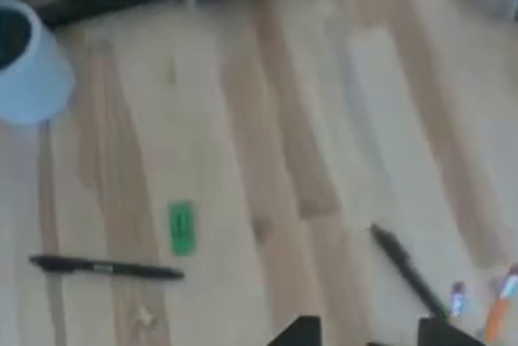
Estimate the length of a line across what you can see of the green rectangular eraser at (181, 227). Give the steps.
True size ≈ 5.1 cm
Opposite edges: (181, 201), (181, 255)
Size in the image = 255 - 201 = 54 px
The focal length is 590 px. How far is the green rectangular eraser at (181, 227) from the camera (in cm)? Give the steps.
Distance from the camera = focal length * true size / size in the image = 590 * 5.1 / 54 = 55.7 cm
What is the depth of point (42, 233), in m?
0.541
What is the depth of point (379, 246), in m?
0.510
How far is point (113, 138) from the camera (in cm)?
57.2
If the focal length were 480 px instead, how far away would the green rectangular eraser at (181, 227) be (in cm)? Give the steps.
Distance from the camera = focal length * true size / size in the image = 480 * 5.1 / 54 = 45.3 cm
